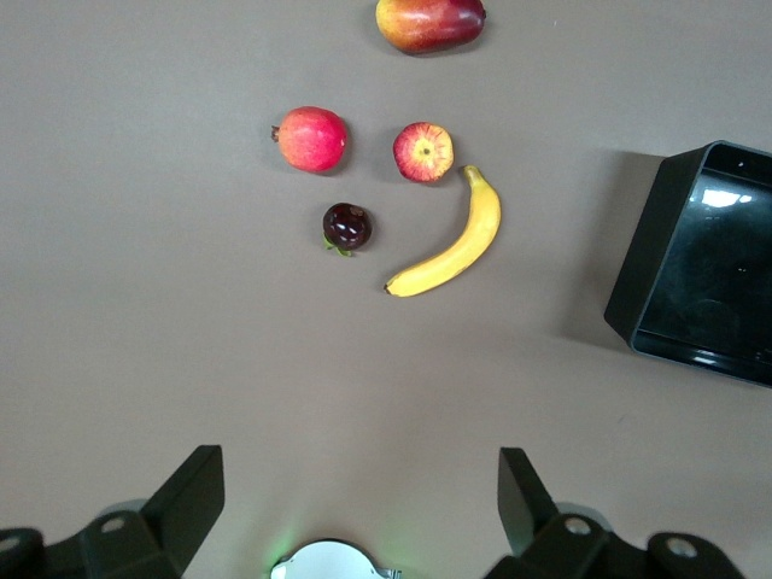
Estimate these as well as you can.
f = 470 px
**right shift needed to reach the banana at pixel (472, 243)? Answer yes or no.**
Yes.

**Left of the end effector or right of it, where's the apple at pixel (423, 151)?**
Going by the photo, right.

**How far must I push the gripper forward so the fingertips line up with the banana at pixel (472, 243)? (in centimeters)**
About 42 centimeters along the axis.

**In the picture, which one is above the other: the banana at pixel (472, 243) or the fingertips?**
The banana at pixel (472, 243) appears above the fingertips in the picture.

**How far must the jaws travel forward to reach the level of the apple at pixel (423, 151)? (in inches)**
15 inches from the fingertips.

